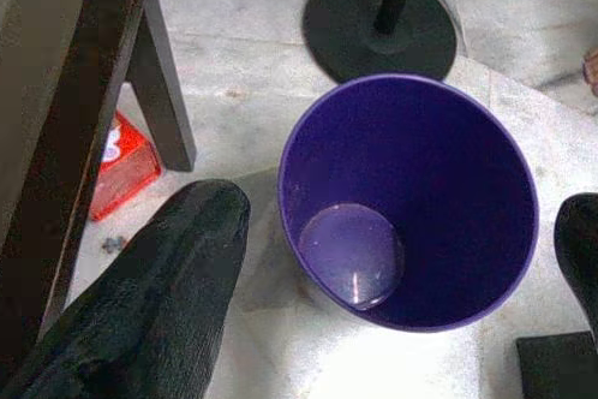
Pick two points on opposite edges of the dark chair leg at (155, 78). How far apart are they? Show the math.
Real span ~ 4.6 cm
Endpoints: (133, 84), (176, 74)
Apparent span = sqrt((176 - 133)**2 + (84 - 74)**2) = 44 px
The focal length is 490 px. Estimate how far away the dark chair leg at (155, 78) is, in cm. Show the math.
Depth = focal length * real span / apparent span = 490 * 4.6 / 44 = 51.2 cm
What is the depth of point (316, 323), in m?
0.713
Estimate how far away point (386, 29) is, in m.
0.873
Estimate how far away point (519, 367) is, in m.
0.765
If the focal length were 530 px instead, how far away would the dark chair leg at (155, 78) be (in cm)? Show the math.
Depth = focal length * real span / apparent span = 530 * 4.6 / 44 = 55.4 cm
